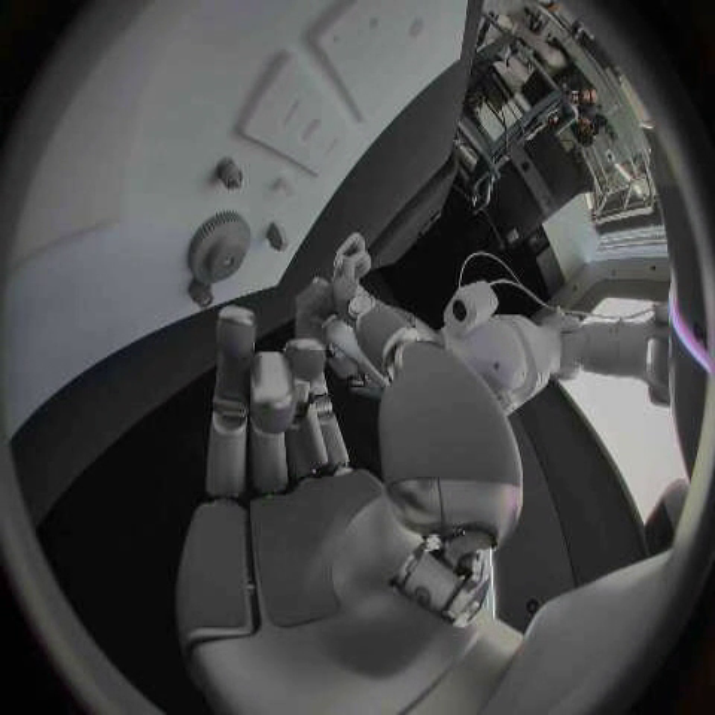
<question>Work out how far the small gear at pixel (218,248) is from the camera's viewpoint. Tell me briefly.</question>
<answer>I'd say 5.2 inches.</answer>
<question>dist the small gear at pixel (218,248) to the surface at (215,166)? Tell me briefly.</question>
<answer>Around 2.1 inches, point to point.</answer>
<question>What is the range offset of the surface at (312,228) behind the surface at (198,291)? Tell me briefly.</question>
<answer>It's 4.9 inches farther away.</answer>
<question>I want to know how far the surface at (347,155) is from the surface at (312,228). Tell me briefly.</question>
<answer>About 4.3 inches.</answer>
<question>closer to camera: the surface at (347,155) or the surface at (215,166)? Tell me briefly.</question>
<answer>Looks like the surface at (215,166).</answer>
